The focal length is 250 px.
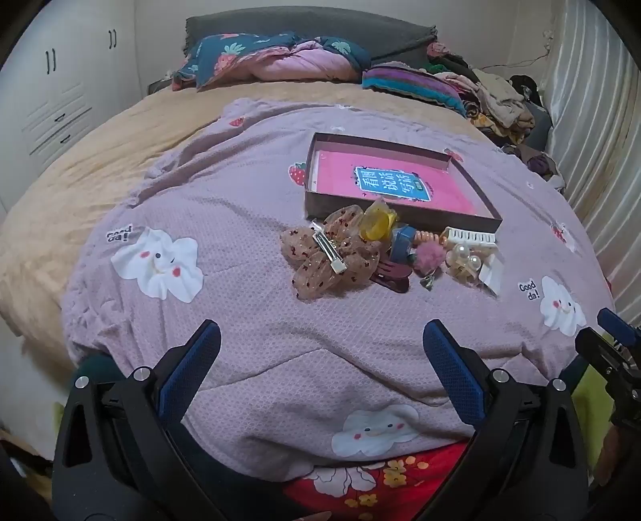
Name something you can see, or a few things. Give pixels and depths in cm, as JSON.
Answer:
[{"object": "box", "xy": [404, 215], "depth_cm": 30.7}]

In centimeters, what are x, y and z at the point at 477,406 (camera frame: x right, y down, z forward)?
(4.9, 4.7, 5.5)

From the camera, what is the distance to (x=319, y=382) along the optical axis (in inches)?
7.43

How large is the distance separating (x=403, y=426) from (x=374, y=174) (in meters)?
0.383

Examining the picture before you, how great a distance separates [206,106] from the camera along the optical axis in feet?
2.455

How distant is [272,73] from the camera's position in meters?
1.038

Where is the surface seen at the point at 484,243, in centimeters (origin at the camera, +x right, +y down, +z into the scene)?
(21.2, -1.5, 26.7)

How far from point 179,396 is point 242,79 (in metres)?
1.494

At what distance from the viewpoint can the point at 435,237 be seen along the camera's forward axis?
0.290 m

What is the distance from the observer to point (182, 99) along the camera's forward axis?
34.59 inches

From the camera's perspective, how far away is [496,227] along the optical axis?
315 millimetres

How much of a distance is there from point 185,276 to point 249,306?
8.9 centimetres

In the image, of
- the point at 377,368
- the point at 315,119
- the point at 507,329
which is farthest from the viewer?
the point at 315,119

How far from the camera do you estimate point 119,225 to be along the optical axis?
0.268 meters

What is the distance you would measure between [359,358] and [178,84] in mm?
1706

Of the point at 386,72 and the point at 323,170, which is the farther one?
the point at 386,72

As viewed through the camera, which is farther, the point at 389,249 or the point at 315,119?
the point at 315,119

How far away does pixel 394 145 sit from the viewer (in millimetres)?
456
